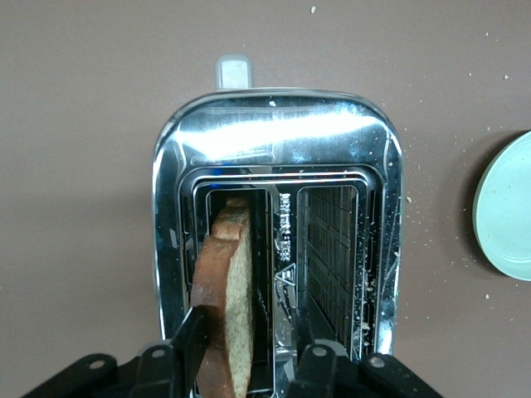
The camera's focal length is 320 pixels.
Going by the hand-eye camera, the hand must shift toward the bread slice located at (226, 295) up.
The sideways correction needed to align the end effector with the bread slice located at (226, 295) is 0.01 metres to the left.
